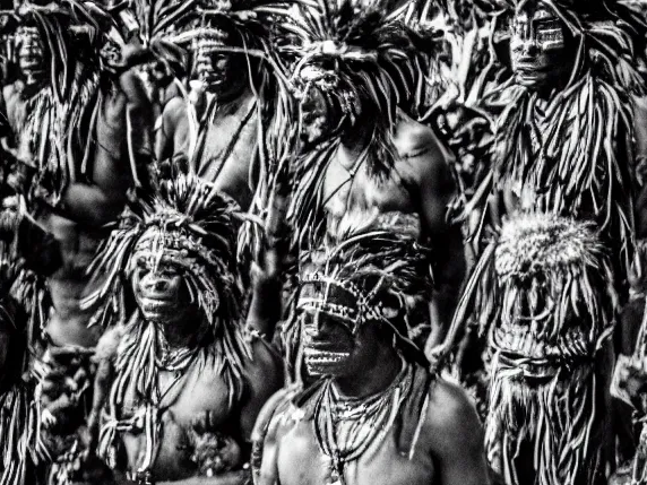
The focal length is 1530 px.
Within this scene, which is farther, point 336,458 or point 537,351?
point 537,351

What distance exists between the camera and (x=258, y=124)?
6.10 m

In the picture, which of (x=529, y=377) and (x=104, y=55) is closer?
(x=529, y=377)

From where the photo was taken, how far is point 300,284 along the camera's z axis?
5139mm

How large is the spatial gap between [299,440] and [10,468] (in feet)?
5.25

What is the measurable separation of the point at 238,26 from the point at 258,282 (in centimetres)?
108

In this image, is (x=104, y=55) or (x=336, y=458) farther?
(x=104, y=55)

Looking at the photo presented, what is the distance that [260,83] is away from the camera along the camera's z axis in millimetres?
6144

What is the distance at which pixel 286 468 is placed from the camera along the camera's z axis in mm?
4030

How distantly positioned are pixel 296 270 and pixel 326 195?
0.30 meters

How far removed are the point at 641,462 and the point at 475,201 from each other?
3.52 feet

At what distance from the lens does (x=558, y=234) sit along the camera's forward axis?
16.8 feet

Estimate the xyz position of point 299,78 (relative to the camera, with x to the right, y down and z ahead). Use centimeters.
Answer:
(-9, -60, 558)

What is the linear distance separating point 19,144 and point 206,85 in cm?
95

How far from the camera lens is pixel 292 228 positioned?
223 inches

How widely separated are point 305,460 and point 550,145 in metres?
1.68

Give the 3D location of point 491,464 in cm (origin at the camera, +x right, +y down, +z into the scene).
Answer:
(55, 73, 504)

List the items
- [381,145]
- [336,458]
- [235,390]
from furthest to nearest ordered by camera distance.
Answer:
[381,145]
[235,390]
[336,458]

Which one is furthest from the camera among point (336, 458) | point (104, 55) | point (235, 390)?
point (104, 55)

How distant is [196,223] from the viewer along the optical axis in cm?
479

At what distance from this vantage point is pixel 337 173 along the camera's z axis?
18.3 ft

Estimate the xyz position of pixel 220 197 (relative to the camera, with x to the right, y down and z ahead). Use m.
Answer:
(-0.34, -0.15, 5.07)

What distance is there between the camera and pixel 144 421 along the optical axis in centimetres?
471
